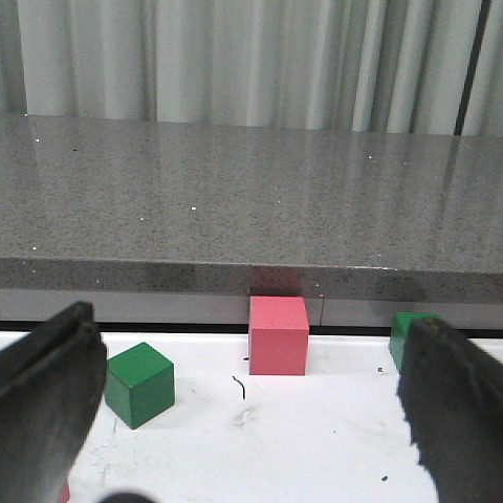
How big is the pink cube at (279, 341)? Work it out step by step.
Physical span ≈ 8.1 cm
Endpoints: (279, 297), (279, 374)
Span in the image = 374 - 297 = 77 px
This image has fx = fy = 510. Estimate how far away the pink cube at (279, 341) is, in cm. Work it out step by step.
Distance from the camera = focal length * physical span / span in the image = 510 * 8.1 / 77 = 53.6 cm
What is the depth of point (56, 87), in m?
1.095
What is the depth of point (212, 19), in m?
1.078
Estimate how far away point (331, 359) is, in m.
0.572
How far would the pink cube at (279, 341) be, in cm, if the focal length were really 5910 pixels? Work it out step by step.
Distance from the camera = focal length * physical span / span in the image = 5910 * 8.1 / 77 = 621.7 cm
